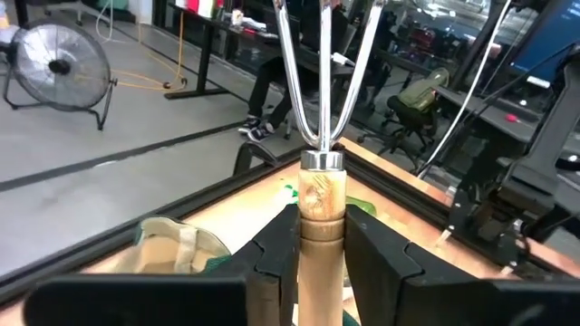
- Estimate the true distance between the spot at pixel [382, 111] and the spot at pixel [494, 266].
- around 3249 mm
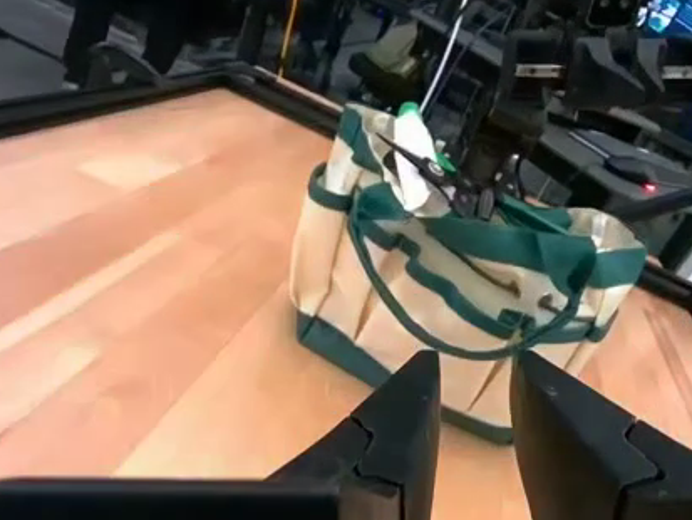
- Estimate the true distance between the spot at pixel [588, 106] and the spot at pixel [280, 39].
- around 2158 mm
